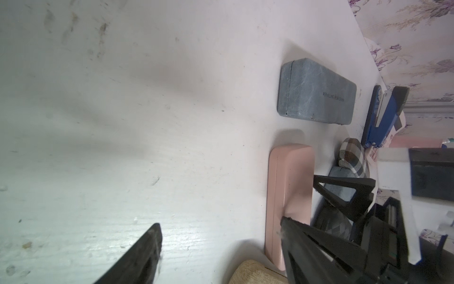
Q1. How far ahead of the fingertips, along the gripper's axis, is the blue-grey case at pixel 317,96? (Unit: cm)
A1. 14.5

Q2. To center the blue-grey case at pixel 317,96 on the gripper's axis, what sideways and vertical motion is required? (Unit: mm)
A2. right: 120; up: 42

